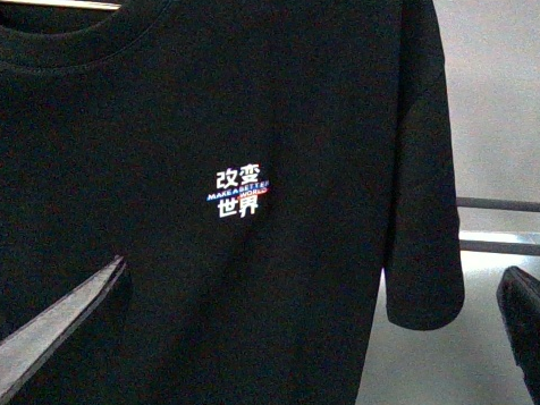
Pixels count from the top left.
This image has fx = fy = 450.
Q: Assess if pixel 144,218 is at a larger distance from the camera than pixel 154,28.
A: Yes.
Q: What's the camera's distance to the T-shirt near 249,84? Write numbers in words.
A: Two hundred ninety-seven millimetres.
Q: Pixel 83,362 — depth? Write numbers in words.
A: Eighty-one millimetres.
